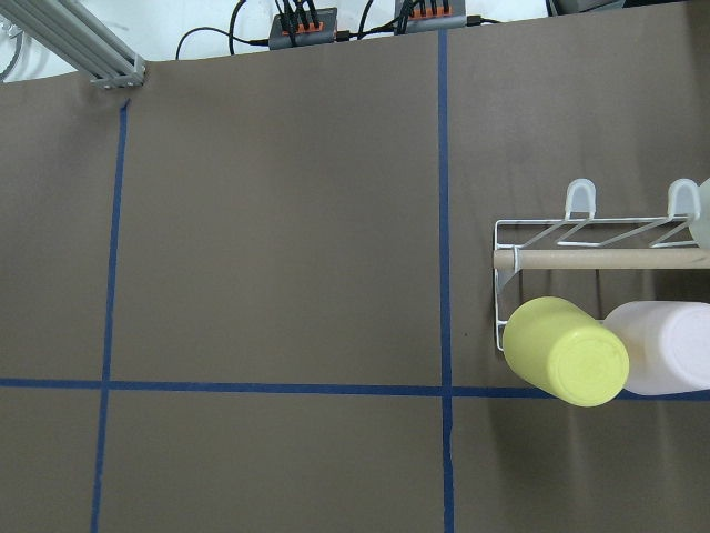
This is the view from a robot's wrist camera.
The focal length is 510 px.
Which has more distance from the camera: point x=123, y=241 or point x=575, y=114?

point x=123, y=241

depth from camera for point x=235, y=468
Measure in cm.

55.2

How far does point x=640, y=317 lie from the point of view of this shot? Measure in cm.

37.5

Please estimate how far point x=28, y=406 lies from point x=575, y=114. Measure in cm.

71.0

